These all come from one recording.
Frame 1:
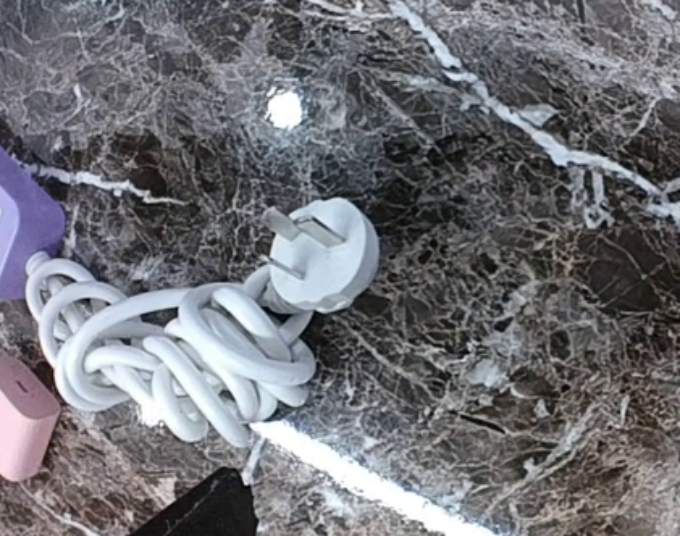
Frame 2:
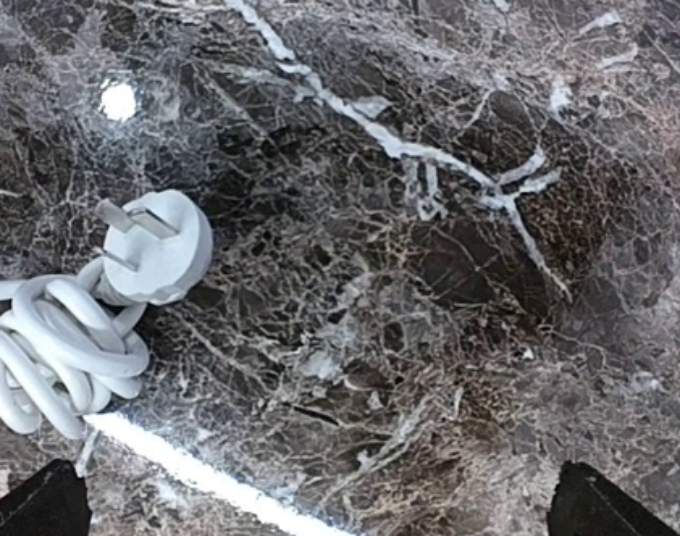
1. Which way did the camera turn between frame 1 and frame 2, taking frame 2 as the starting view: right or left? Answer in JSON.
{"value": "left"}
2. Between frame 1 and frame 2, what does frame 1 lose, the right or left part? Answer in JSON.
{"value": "right"}
